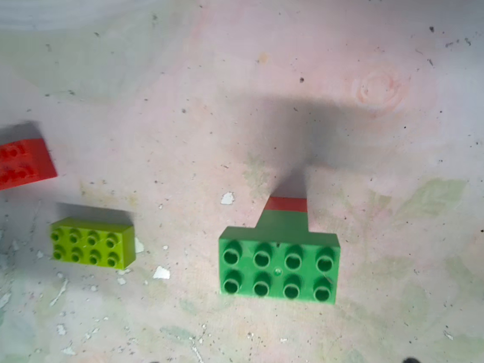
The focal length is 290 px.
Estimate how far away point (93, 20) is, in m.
0.22
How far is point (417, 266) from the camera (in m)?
0.25
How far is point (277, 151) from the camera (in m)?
0.23
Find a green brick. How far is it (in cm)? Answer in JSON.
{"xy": [96, 244], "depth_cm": 24.4}
